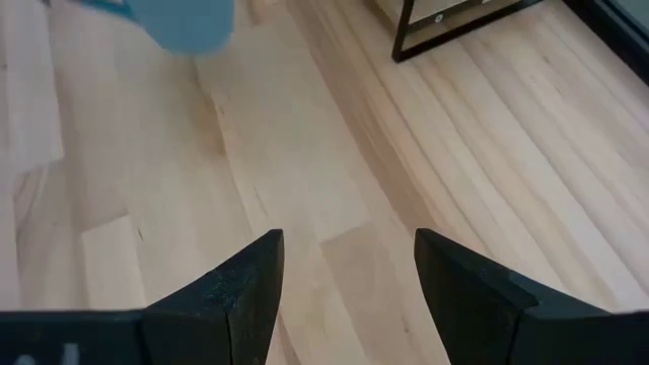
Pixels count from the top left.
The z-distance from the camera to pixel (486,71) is 32.1cm.
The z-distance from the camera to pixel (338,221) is 26.8cm.
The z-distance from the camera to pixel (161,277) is 25.5cm.
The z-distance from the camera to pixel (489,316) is 6.8cm.
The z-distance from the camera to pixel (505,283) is 6.8cm.
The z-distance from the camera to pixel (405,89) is 31.6cm.
